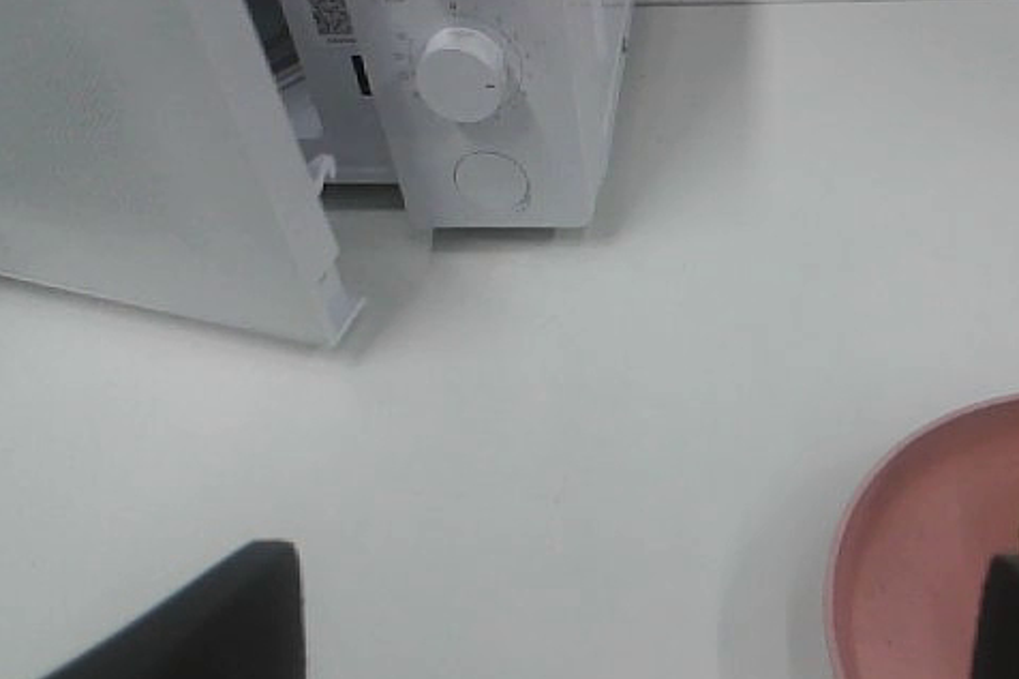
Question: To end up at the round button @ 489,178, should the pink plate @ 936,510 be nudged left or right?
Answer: Left

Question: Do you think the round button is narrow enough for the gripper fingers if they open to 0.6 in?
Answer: Nope

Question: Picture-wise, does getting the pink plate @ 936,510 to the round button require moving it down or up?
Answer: Up

